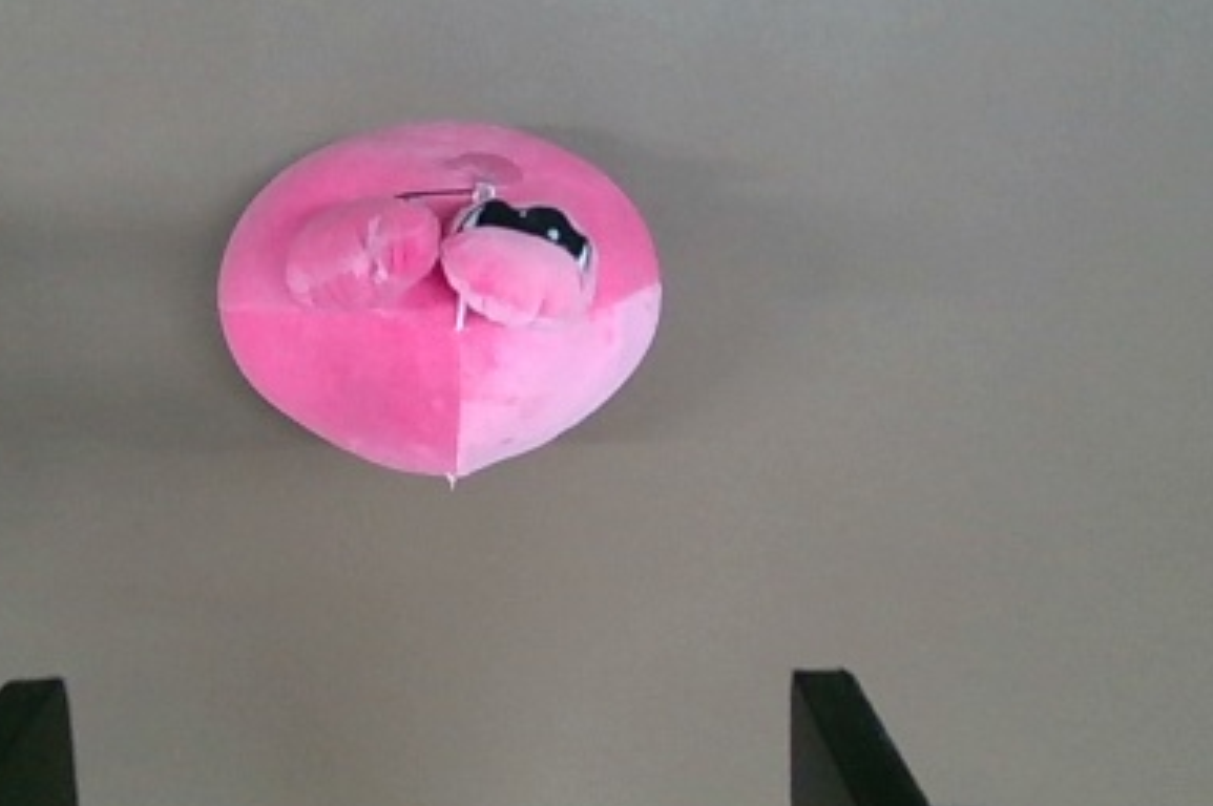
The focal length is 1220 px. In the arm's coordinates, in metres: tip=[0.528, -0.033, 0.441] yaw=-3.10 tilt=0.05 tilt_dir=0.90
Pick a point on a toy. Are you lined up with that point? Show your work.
Toy: pixel (439, 288)
Going straight down, the gripper lands at: (502, 306)
Error right in the image ≈ -0.023 m
Error up in the image ≈ 0.004 m
Image right, in the arm's axes = (cos(yaw), sin(yaw)) = (cos(-3.10), sin(-3.10)) = (-0.999, -0.042)
Image up, in the arm's axes = (-sin(yaw), cos(yaw)) = (0.042, -0.999)
Move = error right * image right + error up * image up = -0.023 * (-0.999, -0.042) + 0.004 * (0.042, -0.999) = (0.023, -0.003) m
Target = tip + move = (0.528, -0.033) + (0.023, -0.003) = (0.551, -0.036) m
Length of the move = sqrt(0.023^2 + (-0.003)^2) = 0.023 m
Lined up (within 0.02 m)? 0.023 >= 0.02, so no
